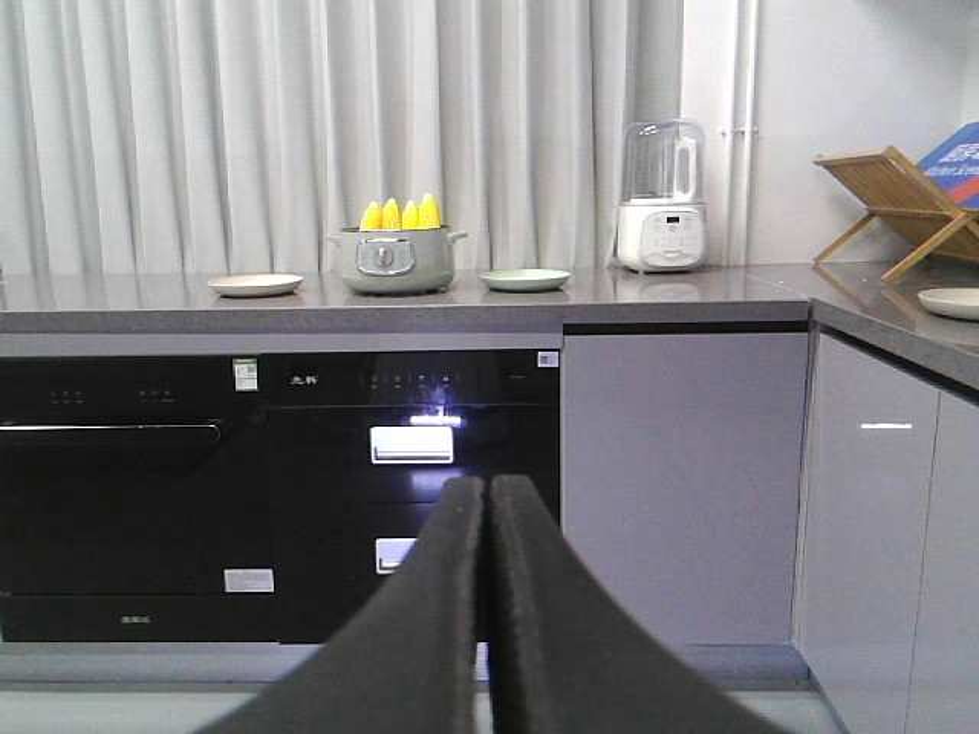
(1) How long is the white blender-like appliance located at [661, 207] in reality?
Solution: 1.2 feet
